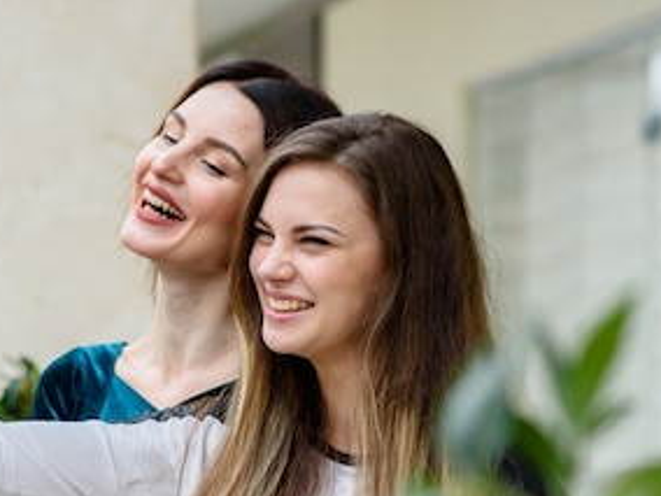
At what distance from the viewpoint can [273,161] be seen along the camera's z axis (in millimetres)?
2376

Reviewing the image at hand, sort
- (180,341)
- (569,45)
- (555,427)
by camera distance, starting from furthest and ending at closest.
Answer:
(569,45) → (180,341) → (555,427)

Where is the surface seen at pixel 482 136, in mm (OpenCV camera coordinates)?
(916, -672, 13235)

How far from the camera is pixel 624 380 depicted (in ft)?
36.4

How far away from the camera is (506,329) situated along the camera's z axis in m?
3.16

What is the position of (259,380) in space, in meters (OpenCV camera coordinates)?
(-0.08, 0.15, 2.40)

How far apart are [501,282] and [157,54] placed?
2063 millimetres

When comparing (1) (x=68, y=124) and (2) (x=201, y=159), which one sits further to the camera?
(1) (x=68, y=124)

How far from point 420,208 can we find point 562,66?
31.9 ft

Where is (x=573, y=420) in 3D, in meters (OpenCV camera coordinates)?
(0.10, 0.07, 0.87)

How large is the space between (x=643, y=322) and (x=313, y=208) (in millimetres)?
8446

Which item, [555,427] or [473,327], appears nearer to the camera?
[555,427]

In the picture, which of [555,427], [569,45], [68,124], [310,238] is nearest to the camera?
[555,427]

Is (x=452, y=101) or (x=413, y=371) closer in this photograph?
(x=413, y=371)

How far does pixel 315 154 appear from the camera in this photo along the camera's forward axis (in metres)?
2.33

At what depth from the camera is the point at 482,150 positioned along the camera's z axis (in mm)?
13273

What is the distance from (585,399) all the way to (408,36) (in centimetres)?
1345

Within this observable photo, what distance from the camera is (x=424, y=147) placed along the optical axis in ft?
7.78

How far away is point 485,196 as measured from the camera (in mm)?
13215

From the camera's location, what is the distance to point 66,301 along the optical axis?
15.6ft

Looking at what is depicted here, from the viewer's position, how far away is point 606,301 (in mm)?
11270

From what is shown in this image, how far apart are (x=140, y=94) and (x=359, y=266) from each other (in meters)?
2.56

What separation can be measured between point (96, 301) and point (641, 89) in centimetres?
653
